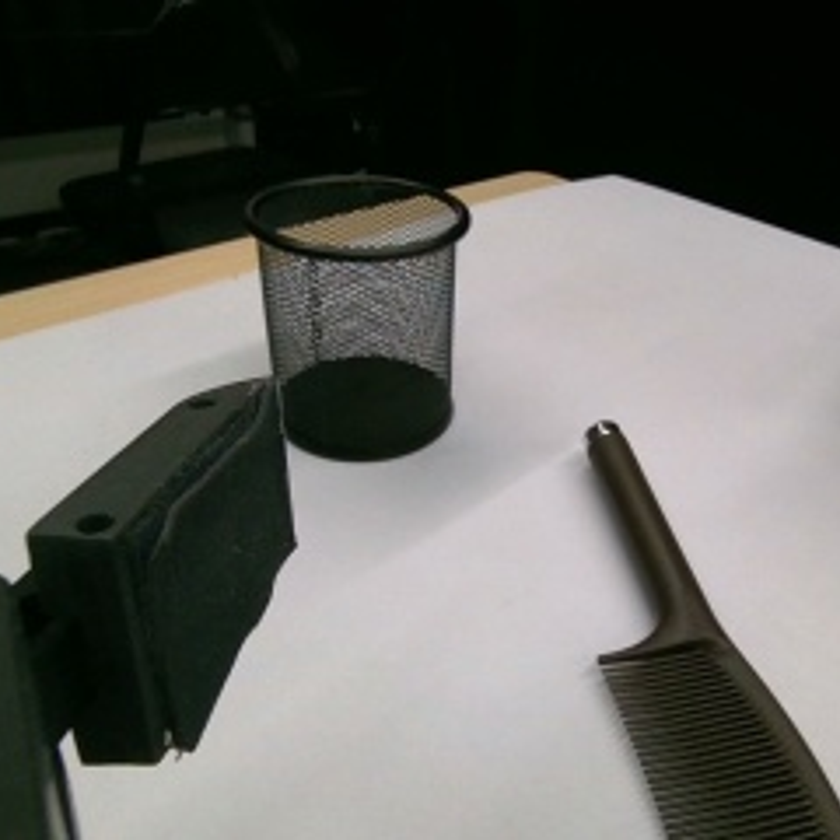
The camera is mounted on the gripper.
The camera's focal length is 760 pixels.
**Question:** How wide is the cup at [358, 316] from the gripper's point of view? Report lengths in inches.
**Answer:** I'd put it at 2.9 in.

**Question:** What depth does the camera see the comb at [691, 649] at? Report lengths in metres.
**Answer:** Maybe 0.249 m.

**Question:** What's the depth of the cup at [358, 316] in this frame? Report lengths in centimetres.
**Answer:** It's roughly 29.3 cm from the lens.

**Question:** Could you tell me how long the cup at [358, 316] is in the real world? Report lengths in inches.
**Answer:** Around 5.0 in long.

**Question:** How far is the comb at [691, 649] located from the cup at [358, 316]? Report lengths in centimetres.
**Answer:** It comes to 17.1 cm.

